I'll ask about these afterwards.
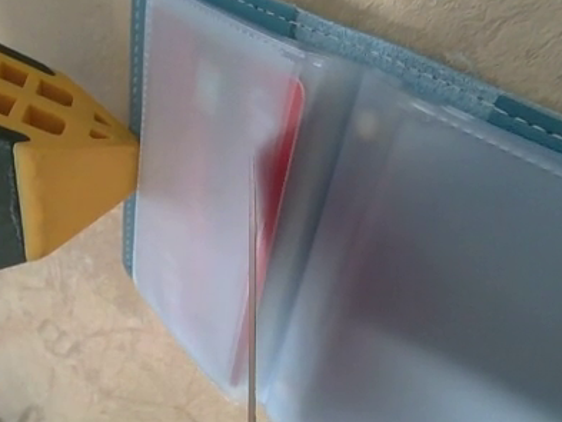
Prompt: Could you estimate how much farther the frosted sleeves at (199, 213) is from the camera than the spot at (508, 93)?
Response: 50 mm

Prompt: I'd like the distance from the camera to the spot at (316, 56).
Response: 108 mm

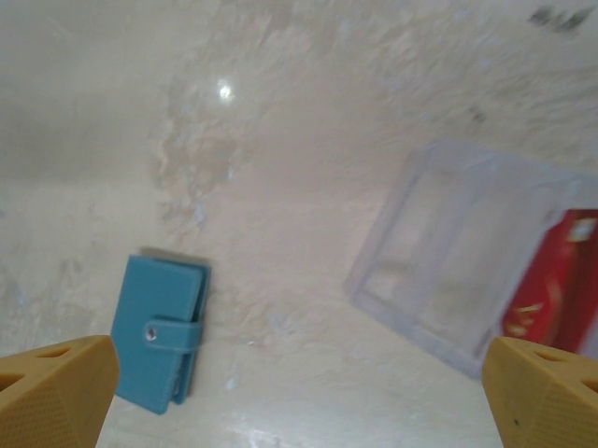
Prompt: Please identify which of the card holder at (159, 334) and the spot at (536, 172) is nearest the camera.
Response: The spot at (536, 172)

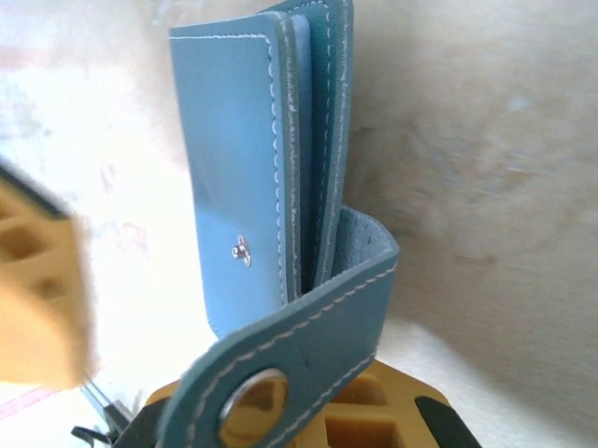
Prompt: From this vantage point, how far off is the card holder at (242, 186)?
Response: 82 mm

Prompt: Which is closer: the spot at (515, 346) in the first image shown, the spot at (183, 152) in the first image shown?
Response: The spot at (515, 346) in the first image shown

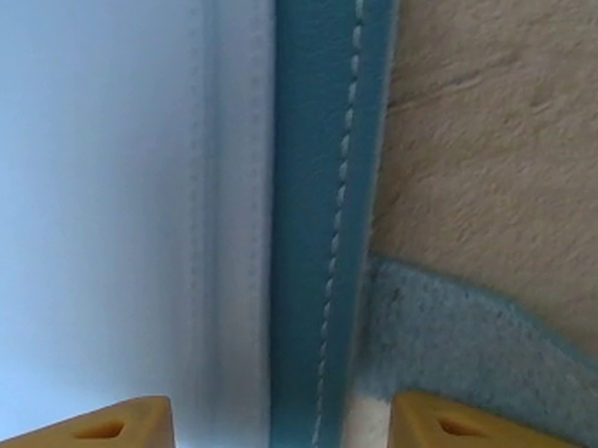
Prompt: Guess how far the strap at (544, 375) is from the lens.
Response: 83 mm

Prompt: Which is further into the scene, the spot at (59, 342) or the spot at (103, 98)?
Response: The spot at (59, 342)

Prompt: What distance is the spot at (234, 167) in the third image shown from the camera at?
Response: 83 mm

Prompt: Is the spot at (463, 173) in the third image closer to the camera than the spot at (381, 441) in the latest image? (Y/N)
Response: Y

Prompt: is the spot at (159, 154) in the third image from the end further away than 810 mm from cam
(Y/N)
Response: N

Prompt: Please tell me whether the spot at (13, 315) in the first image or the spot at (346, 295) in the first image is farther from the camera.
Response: The spot at (13, 315) in the first image

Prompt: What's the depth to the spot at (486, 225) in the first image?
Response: 97 mm

